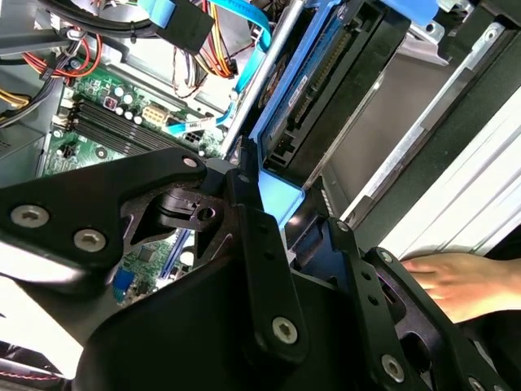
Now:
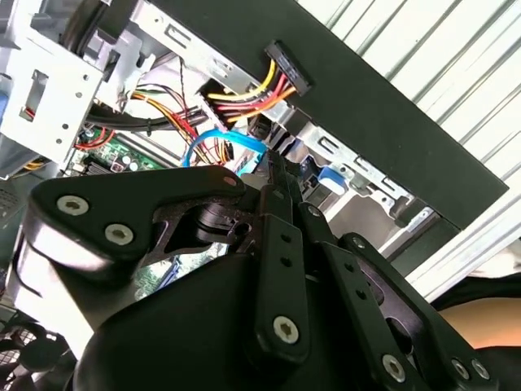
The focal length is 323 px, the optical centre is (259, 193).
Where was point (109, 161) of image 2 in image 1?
[101, 98]
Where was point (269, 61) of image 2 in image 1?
out of view
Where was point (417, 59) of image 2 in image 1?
out of view
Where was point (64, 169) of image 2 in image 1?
[56, 114]
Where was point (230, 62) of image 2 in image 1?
out of view
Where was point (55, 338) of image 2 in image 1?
hidden
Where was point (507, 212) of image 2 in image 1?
out of view
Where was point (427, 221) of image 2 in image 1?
[496, 47]
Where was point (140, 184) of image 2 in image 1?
on the gripper
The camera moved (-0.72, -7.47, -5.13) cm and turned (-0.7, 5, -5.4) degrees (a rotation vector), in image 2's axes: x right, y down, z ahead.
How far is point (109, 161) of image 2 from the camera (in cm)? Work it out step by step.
Same point in image 1: (101, 98)
Lens distortion: small
Without the rotation = (101, 98) rotated by (0.7, -5, 5.4) degrees = (74, 72)
Disparity in y = 72 - 161 = -89 px
Pixels from centre = 72 - 193 = -121 px
Depth = (focal length · move down - pixels from centre · move ahead) / disparity = (323 · (-7.47) - (-121) · (-5.13)) / (-89) = (-2412.81 - 620.73) / (-89) = -3033.54 / (-89) = 34.1 cm
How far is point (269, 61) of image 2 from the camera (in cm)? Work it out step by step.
Same point in image 1: out of view, so can't triangulate
Depth ≈ 14.8 cm
